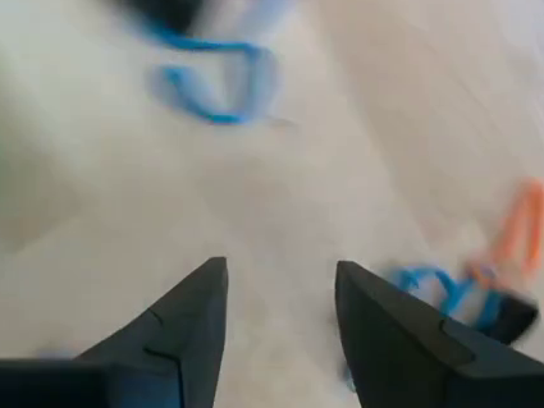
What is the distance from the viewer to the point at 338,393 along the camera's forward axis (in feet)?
0.81

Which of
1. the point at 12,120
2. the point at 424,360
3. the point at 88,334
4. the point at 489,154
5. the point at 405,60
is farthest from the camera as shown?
the point at 489,154

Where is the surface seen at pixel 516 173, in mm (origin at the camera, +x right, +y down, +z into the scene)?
(146, -18, 257)

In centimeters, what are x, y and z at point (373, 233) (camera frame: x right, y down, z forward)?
(5.6, 1.6, 23.6)

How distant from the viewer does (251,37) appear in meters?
0.20

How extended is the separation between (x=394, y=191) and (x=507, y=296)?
100 mm

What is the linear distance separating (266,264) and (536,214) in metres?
0.17

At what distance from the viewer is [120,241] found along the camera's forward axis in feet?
0.66

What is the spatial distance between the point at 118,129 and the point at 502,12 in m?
0.22

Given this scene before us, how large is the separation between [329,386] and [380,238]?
91 mm

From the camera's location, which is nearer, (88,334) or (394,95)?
(88,334)

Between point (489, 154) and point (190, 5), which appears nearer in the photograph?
point (190, 5)

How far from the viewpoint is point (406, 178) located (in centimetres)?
23.7

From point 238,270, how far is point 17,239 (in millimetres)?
108

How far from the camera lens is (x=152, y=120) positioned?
0.642 feet

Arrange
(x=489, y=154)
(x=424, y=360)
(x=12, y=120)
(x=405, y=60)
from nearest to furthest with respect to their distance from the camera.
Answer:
1. (x=424, y=360)
2. (x=12, y=120)
3. (x=405, y=60)
4. (x=489, y=154)

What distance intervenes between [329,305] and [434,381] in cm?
17.4

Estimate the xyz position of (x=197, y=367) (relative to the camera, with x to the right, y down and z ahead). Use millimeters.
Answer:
(-12, 26, 66)

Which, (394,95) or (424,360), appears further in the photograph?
(394,95)

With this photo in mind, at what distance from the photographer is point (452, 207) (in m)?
0.25

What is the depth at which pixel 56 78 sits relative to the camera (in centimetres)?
18.2

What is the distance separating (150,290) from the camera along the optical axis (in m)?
0.21

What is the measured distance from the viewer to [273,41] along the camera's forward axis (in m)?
0.21
